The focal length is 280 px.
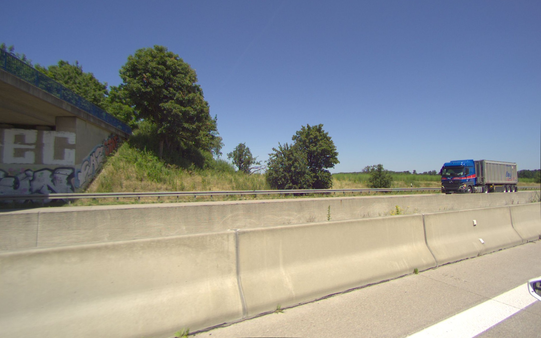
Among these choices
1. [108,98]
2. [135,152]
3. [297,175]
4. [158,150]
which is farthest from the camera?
[108,98]

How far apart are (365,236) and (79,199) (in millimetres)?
22169

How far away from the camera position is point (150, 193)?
2010cm

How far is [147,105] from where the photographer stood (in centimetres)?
3158

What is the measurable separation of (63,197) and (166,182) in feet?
24.4

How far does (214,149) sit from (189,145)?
26.7 meters

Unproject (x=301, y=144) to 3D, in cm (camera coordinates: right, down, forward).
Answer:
(376, -325, 3583)

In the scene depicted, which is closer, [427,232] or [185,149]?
[427,232]

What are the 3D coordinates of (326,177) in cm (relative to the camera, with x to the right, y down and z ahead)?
(669, 70, 3456)

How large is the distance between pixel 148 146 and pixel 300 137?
18187 millimetres

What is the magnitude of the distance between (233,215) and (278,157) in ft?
86.2

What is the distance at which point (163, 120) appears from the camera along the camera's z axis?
28.4m

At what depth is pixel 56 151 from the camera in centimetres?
1991

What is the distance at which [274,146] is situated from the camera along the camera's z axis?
3360 cm

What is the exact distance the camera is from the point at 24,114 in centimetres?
1733

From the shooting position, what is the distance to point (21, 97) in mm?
16132

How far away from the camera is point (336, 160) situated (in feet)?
117

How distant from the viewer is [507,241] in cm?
614

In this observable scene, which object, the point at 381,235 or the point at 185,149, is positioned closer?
the point at 381,235

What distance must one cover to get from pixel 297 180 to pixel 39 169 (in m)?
22.8

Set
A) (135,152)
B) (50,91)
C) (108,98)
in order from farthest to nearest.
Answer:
(108,98) → (135,152) → (50,91)

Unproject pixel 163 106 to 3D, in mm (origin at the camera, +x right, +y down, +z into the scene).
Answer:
(-12272, -7023, 31139)

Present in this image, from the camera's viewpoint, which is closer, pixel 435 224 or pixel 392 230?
pixel 392 230
